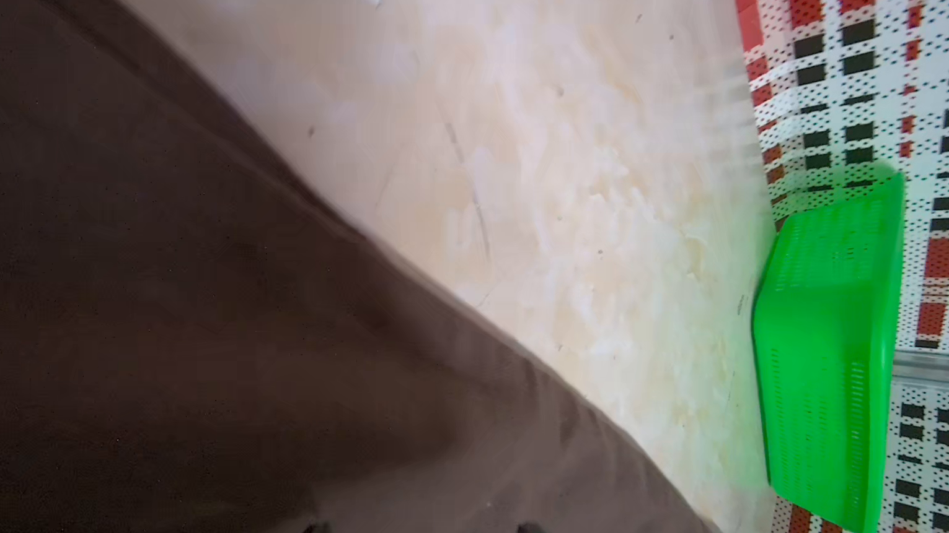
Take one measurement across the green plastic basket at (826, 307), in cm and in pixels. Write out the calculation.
True size ≈ 34.7 cm
Opposite edges: (809, 510), (835, 204)
Size in the image = √((835 − 809)² + (510 − 204)²) = 307 px
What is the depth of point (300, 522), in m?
0.110
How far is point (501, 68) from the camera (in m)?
0.159
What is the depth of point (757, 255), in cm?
44.5
